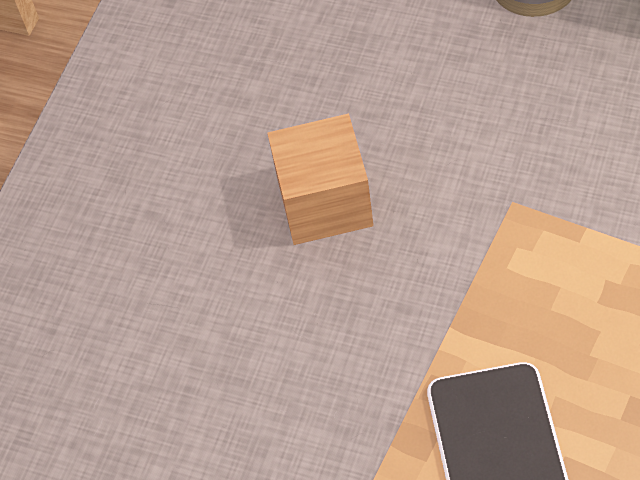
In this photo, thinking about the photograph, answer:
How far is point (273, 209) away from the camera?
1.034 meters

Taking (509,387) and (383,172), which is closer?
(509,387)

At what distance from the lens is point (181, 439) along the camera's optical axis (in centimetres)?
94.4

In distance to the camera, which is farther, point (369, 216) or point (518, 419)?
point (369, 216)

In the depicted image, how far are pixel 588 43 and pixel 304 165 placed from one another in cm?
26.0

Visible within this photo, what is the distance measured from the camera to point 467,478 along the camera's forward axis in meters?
0.899

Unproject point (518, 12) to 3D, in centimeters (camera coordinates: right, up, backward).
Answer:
(15.4, 17.7, -110.6)

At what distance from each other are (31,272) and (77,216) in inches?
2.16

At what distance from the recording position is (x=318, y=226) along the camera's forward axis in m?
1.003

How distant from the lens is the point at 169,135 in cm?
107.9

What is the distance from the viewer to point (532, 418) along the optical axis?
91.6cm

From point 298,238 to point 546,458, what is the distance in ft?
0.780

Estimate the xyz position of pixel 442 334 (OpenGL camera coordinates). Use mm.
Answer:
(83, -64, -967)

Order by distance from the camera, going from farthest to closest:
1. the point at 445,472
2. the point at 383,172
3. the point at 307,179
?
the point at 383,172 > the point at 307,179 > the point at 445,472

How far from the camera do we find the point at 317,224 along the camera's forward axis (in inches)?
39.38

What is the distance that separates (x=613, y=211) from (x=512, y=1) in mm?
198

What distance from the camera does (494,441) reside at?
0.910 m
